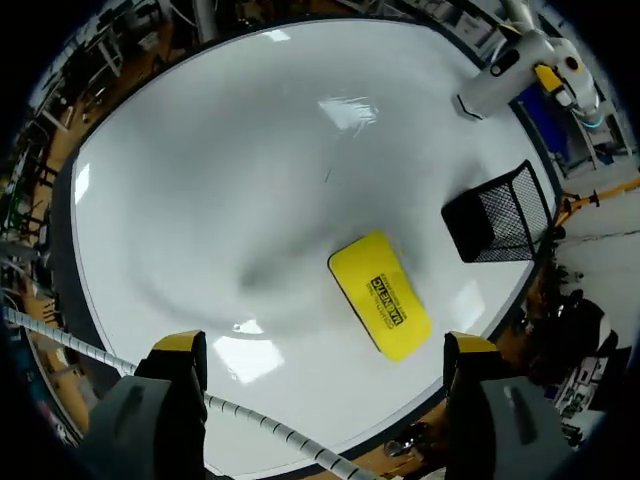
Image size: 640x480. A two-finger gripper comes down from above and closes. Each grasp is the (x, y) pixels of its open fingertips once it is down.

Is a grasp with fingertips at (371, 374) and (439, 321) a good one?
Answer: No

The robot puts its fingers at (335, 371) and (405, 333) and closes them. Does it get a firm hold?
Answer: No

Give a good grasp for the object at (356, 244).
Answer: [[344, 321], [409, 276]]

